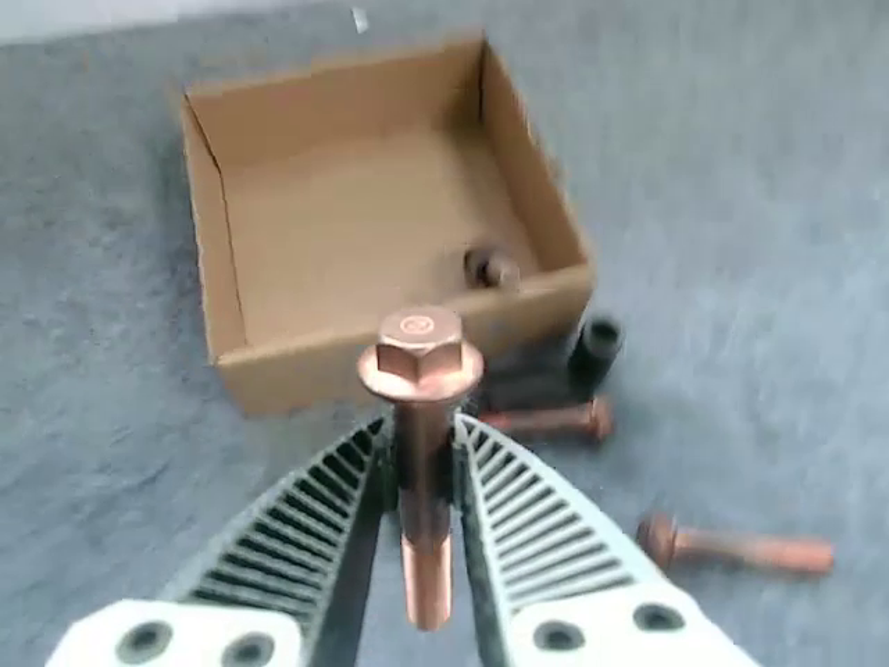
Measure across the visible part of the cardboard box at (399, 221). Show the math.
Real size ~ 15.5 cm
Endpoints: (199, 258), (560, 193)
Size in pixels = sqrt((560 - 199)**2 + (258 - 193)**2) = 367 px
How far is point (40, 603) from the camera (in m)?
0.239
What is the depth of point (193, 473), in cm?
26.4
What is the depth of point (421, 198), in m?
0.330
